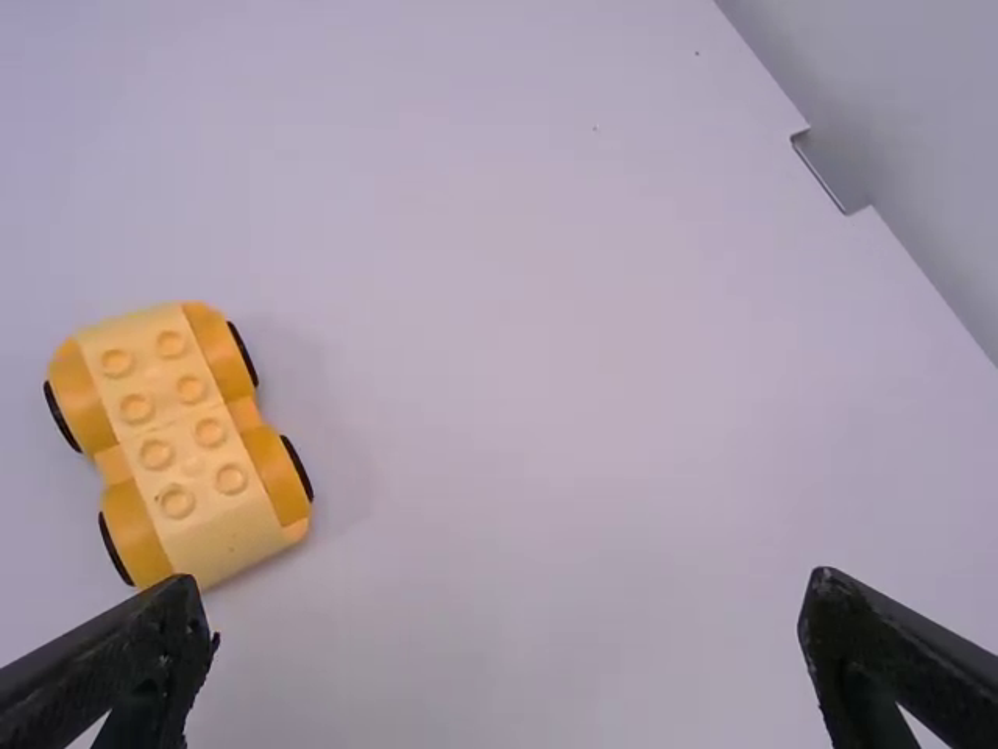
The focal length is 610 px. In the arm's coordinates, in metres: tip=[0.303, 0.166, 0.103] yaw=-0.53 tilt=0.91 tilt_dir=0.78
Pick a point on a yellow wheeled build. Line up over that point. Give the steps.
Yellow wheeled build: at (150, 389)
Spot straight below the gripper: (384, 631)
Offset right in the picture ≈ -0.081 m
Offset up in the picture ≈ 0.066 m
Picture right, in the arm's axes = (cos(yaw), sin(yaw)) = (cos(-0.53), sin(-0.53)) = (0.863, -0.506)
Picture up, in the arm's axes = (-sin(yaw), cos(yaw)) = (0.506, 0.863)
Move = offset right × picture right + offset up × picture up = -0.081 × (0.863, -0.506) + 0.066 × (0.506, 0.863) = (-0.037, 0.098) m
Target = tip + move = (0.303, 0.166) + (-0.037, 0.098) = (0.266, 0.264) m
Length of the move = √((-0.037)² + 0.098²) = 0.105 m
Lined up before moving (within 0.02 m)? 0.105 ≥ 0.02, so no
